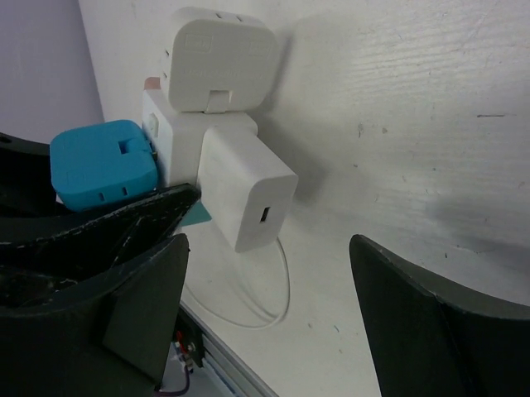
Q1. How far across, left or right, is the white charger plug located at <219, 57> from the jaws?
A1. 0.027 metres left.

Q2. Report the depth value at the white charger plug located at <219, 57>.
A2. ~0.175 metres.

